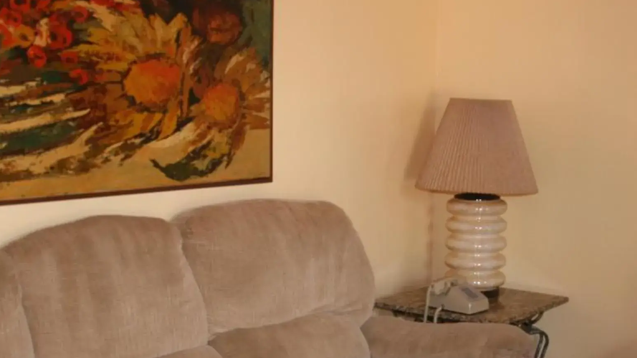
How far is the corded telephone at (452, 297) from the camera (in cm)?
428.9
